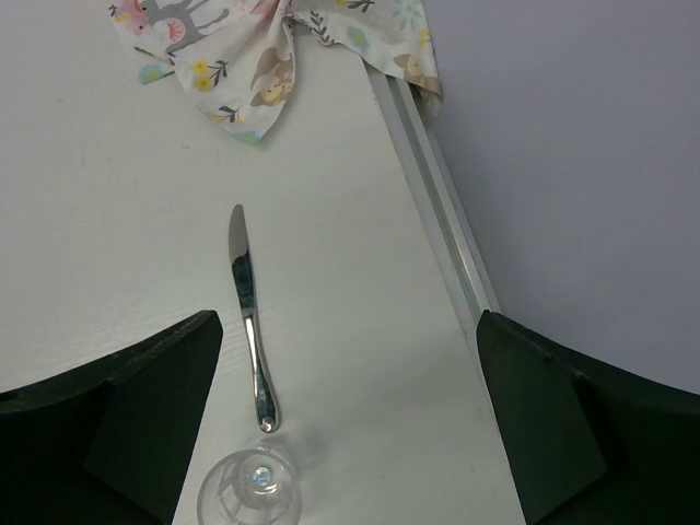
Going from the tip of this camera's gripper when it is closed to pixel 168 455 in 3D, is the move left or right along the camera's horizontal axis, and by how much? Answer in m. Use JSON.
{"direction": "left", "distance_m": 0.045}

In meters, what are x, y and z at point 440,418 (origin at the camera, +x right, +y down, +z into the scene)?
(0.075, 0.126, 0.343)

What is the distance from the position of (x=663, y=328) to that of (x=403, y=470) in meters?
0.205

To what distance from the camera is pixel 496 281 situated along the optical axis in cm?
40.3

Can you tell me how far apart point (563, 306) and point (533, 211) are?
0.076m

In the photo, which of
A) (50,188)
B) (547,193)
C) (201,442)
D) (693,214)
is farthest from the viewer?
(50,188)

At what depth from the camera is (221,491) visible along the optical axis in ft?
1.050

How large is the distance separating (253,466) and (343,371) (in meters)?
0.099

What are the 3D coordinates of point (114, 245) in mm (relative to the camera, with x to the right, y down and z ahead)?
(-190, -12, 352)

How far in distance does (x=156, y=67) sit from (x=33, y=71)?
10.7 cm

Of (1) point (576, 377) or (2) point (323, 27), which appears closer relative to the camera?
(1) point (576, 377)

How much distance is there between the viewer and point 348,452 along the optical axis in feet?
1.091

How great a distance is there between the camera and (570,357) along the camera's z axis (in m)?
0.097

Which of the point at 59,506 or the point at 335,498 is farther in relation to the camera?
the point at 335,498

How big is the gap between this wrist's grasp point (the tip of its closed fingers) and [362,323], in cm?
20.8

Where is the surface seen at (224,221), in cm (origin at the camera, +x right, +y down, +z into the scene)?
(-10.2, -3.3, 36.4)

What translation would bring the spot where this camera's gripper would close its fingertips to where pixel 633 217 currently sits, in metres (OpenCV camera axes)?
(0.162, -0.045, 0.091)

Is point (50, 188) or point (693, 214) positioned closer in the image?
point (693, 214)

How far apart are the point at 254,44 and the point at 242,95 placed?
0.179ft

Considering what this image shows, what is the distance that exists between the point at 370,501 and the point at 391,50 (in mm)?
402

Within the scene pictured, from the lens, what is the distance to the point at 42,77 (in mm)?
379

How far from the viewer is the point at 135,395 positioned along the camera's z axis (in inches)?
3.64

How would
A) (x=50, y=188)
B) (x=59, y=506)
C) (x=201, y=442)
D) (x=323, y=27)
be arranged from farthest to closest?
(x=323, y=27) > (x=50, y=188) > (x=201, y=442) > (x=59, y=506)

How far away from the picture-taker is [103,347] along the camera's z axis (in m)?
0.334

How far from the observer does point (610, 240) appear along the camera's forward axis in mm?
261

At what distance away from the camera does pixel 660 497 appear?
62mm

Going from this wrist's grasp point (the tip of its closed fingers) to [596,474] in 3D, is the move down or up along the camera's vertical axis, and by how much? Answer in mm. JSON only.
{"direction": "down", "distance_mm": 17}
